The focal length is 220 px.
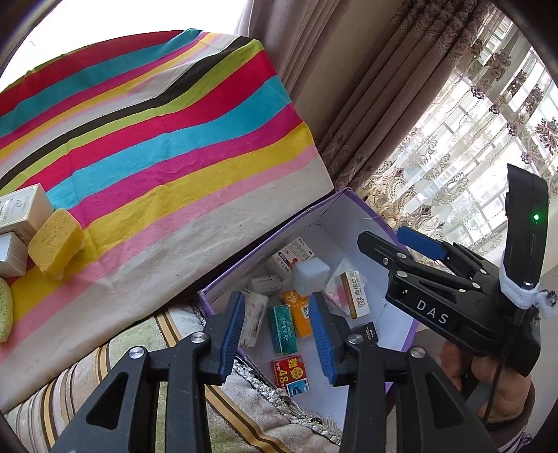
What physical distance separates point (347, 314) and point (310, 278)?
96mm

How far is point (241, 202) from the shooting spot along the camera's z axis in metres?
0.261

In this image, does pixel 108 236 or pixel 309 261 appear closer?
pixel 108 236

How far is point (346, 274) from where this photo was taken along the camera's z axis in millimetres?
333

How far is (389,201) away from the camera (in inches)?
38.31

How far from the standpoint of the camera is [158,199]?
220mm

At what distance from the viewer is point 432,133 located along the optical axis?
66.2 centimetres

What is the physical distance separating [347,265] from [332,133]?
766mm

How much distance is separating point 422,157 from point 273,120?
0.794m

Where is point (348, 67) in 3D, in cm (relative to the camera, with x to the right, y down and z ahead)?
(28.6, -67.9, 60.3)

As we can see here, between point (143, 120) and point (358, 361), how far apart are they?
16.60 inches

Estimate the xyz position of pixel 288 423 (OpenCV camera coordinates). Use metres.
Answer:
(0.009, 0.132, 0.114)

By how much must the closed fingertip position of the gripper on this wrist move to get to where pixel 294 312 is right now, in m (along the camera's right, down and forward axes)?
(0.027, 0.068, 0.169)

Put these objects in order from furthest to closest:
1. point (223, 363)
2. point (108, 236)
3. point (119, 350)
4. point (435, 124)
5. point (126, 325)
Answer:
point (435, 124), point (108, 236), point (126, 325), point (119, 350), point (223, 363)

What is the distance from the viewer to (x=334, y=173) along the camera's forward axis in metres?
0.970

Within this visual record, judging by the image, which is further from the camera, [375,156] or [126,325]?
[375,156]

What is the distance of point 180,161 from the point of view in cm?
26.1

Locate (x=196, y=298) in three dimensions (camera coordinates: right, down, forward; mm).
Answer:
(-79, 57, 201)

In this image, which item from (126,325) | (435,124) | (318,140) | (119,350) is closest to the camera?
(119,350)

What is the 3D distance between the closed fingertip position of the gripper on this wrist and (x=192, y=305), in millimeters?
110

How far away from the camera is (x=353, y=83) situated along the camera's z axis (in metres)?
0.693

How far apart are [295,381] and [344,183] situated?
898mm

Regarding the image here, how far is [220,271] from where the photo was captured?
22.0 centimetres

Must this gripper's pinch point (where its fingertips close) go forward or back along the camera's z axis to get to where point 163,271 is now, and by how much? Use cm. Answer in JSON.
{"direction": "forward", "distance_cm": 5.6}

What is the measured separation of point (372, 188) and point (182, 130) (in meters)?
1.014

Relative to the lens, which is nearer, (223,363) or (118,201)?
(223,363)

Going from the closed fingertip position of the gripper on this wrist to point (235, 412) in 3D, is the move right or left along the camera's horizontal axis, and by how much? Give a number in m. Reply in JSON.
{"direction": "left", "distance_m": 0.025}
